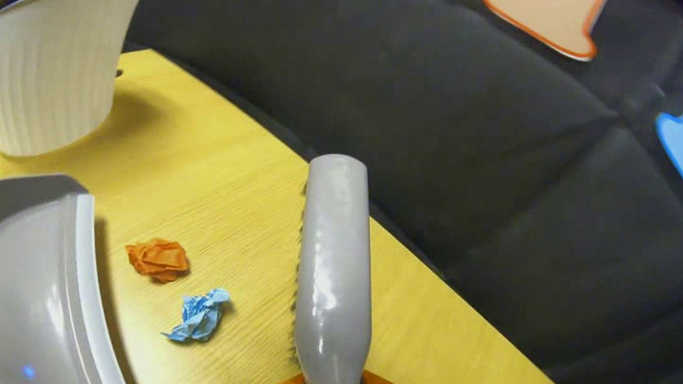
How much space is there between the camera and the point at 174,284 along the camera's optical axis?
196 millimetres

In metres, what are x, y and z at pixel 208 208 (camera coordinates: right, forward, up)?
(-0.119, 0.262, -0.013)

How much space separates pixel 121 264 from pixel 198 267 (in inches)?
2.56

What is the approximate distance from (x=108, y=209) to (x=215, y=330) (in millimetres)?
158

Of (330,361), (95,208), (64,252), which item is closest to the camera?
(330,361)

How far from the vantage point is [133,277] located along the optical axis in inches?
7.35

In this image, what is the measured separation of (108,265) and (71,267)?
0.120ft

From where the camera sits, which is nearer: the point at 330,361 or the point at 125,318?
the point at 330,361

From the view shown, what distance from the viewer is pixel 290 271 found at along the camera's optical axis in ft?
0.792

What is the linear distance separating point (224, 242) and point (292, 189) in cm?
10.5

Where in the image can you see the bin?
(51, 64)

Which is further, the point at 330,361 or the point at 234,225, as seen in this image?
the point at 234,225

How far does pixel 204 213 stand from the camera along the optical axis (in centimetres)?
25.6

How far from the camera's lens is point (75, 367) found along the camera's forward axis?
0.113m

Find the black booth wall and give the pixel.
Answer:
[483, 140]

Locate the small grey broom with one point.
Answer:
(332,272)

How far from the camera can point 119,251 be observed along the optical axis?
0.197 metres

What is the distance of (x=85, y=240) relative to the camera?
165 millimetres

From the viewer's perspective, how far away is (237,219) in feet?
0.869

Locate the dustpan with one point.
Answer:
[22,295]

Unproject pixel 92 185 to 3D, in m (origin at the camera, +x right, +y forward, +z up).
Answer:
(-0.237, 0.232, 0.025)
